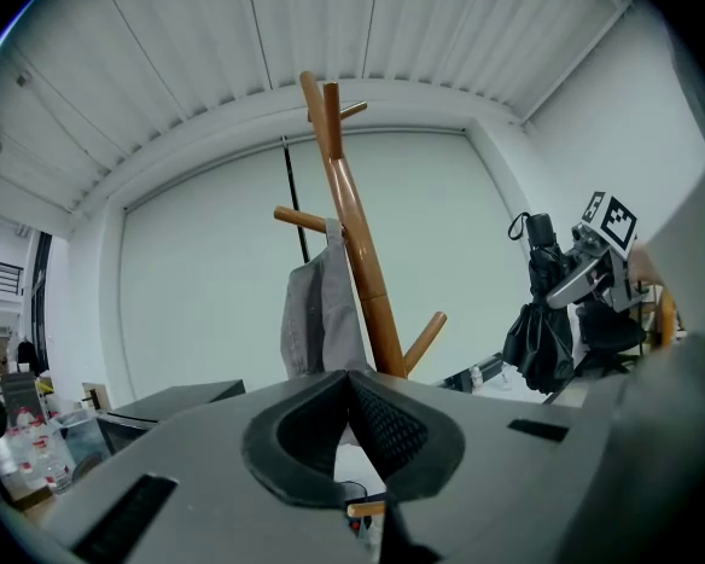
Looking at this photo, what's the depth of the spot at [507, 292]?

That's 1136 millimetres.

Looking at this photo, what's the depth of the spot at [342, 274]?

That's 153 millimetres.

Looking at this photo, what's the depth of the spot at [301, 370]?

That's 163 millimetres.

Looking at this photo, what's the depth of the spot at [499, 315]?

That's 1104 millimetres.

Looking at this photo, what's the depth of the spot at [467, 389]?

That's 987 millimetres.

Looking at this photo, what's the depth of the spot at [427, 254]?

That's 1124 millimetres.

